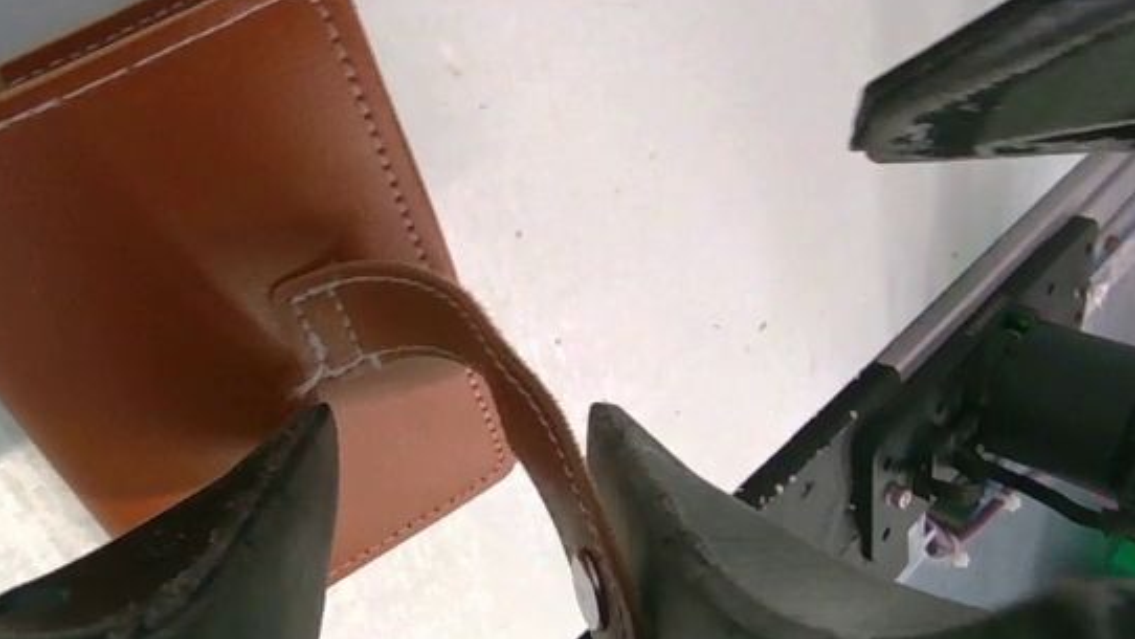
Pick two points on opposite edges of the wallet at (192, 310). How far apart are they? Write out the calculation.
Actual size ≈ 6.9 cm
Edges: (0, 400), (428, 202)
Apparent size = √((428 − 0)² + (400 − 202)²) = 472 px
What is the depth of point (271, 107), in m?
0.121
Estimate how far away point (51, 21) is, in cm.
13.2
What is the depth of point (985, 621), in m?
0.041
